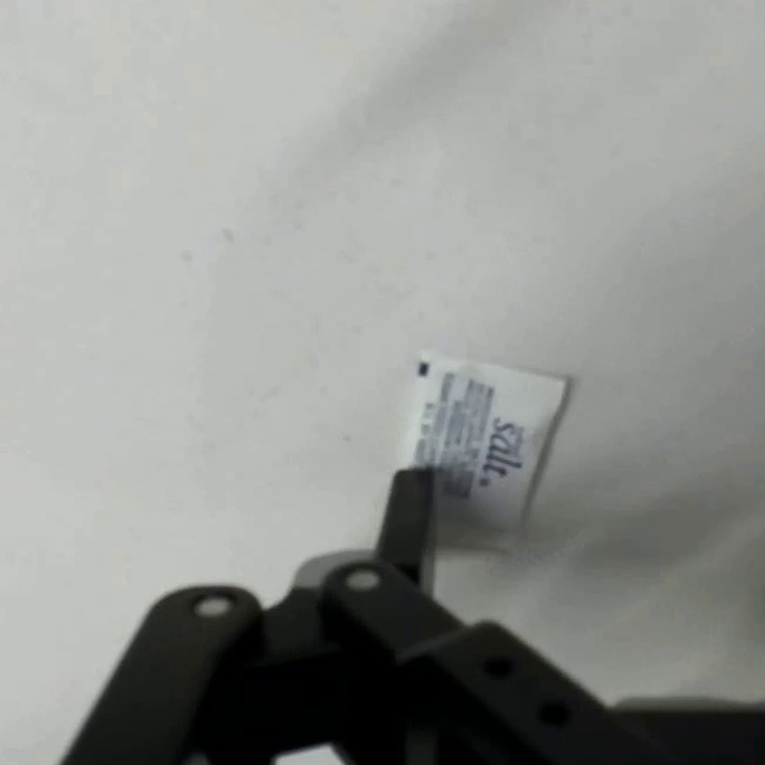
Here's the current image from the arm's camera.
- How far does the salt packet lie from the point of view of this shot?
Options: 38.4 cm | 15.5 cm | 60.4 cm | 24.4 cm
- 15.5 cm
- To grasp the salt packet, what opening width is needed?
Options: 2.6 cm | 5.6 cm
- 2.6 cm
